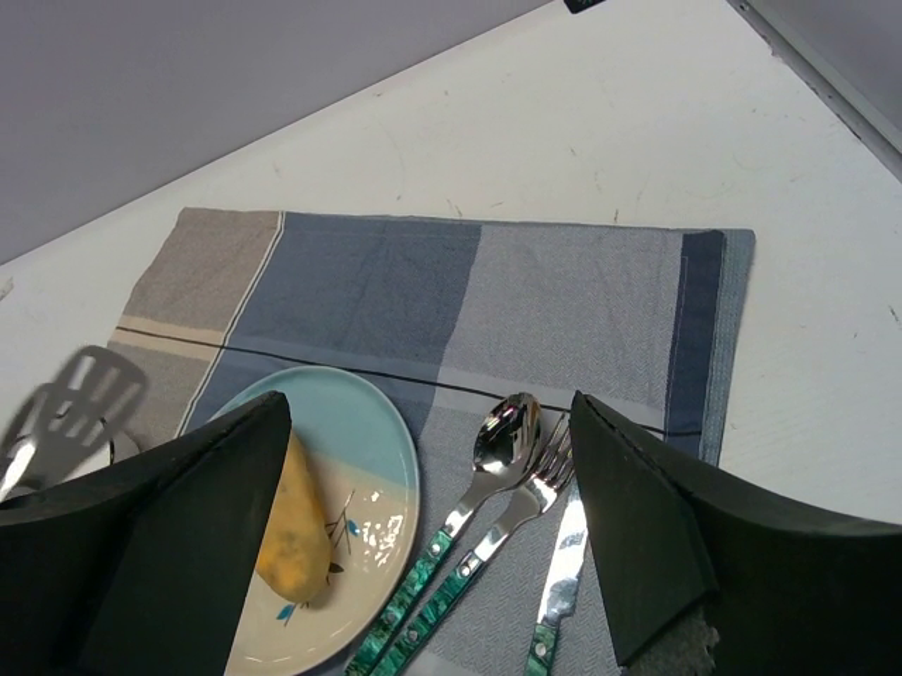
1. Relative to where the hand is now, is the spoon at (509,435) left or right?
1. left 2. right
2. right
